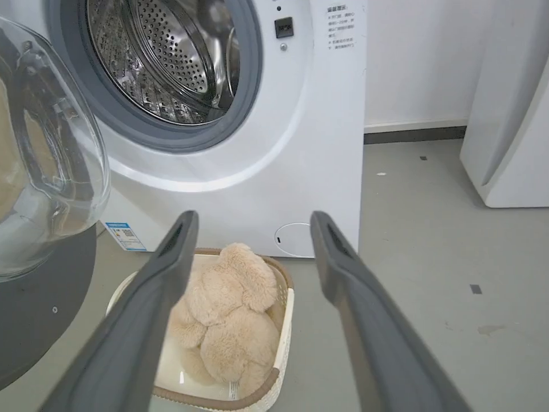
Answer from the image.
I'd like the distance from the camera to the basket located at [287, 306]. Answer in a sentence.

The z-distance from the camera to the basket located at [287, 306] is 41.2 cm.

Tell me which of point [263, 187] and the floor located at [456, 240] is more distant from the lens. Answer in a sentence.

Comparing point [263, 187] with the floor located at [456, 240], the object at greater depth is the floor located at [456, 240].

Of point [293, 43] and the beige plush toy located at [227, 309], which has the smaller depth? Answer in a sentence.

Of point [293, 43] and the beige plush toy located at [227, 309], the shallower in depth is point [293, 43].

